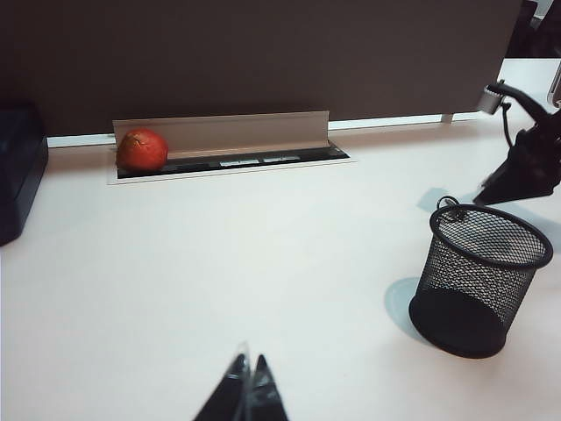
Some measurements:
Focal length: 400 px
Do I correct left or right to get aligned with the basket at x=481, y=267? right
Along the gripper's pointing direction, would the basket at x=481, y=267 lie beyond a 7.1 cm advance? yep
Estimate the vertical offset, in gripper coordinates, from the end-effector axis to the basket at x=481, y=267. 9.3 cm down
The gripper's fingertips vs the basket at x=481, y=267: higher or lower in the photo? lower
